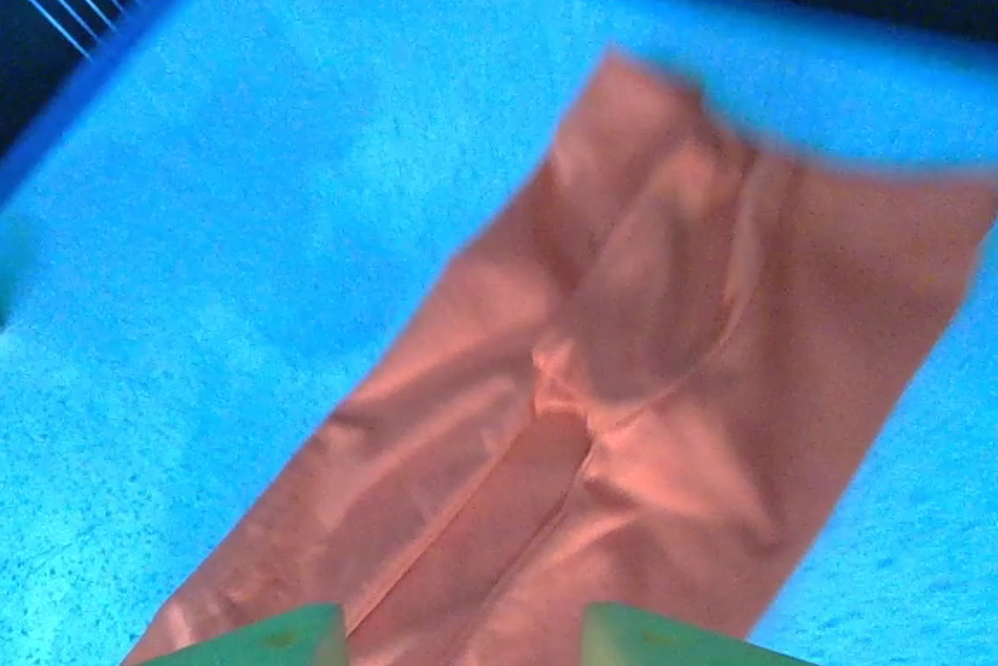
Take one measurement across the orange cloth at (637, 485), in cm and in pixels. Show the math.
Actual size: about 23.5 cm
Opposite edges: (420, 310), (774, 596)
Apparent size = sqrt((774 - 420)^2 + (596 - 310)^2) = 455 px
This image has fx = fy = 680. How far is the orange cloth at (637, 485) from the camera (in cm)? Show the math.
Depth = focal length * actual size / apparent size = 680 * 23.5 / 455 = 35.1 cm
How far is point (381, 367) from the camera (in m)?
0.399
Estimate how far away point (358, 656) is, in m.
0.342
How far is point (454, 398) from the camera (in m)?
0.376
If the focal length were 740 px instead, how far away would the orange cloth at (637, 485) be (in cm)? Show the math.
Depth = focal length * actual size / apparent size = 740 * 23.5 / 455 = 38.2 cm
